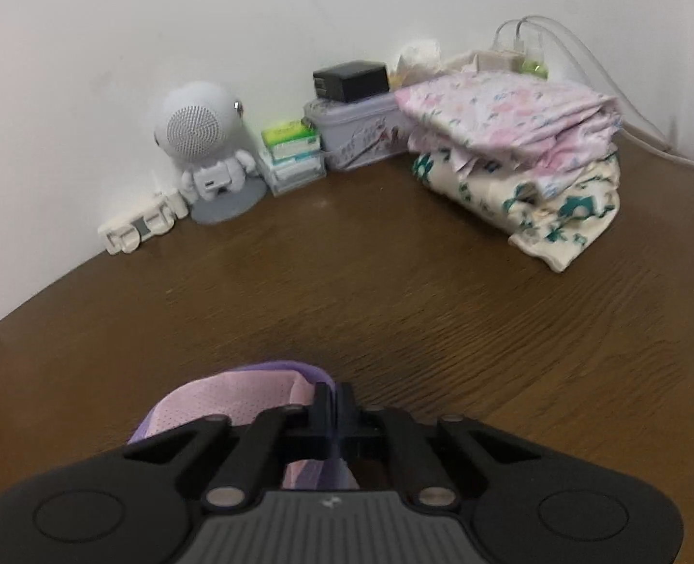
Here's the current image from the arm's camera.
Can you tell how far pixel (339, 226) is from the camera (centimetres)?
Roughly 27.8 cm.
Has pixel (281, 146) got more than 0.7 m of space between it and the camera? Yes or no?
No.
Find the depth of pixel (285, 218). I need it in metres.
Roughly 0.304 m.
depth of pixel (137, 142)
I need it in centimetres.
Roughly 31.1 cm.
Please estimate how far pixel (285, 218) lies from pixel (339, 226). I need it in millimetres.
Roughly 55 mm.
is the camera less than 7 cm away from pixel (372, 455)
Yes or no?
No.
